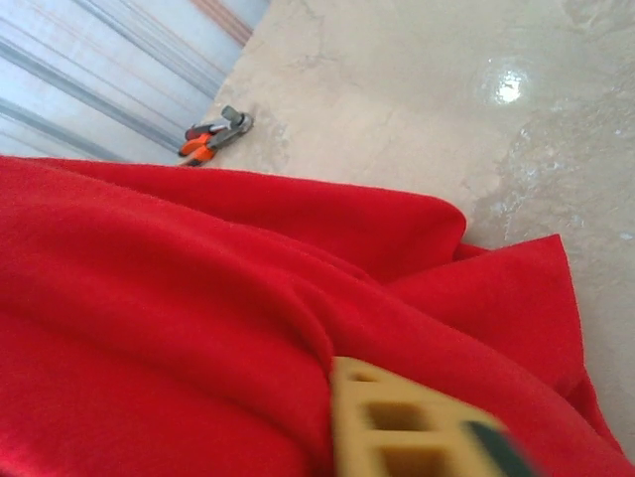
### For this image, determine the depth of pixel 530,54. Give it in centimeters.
29.5

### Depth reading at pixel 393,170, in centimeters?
34.4

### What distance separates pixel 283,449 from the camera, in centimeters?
5.9

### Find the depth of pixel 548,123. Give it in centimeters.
26.9

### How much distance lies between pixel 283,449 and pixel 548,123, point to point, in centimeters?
29.0

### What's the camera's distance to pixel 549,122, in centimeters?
26.9

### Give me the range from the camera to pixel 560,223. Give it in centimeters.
24.3

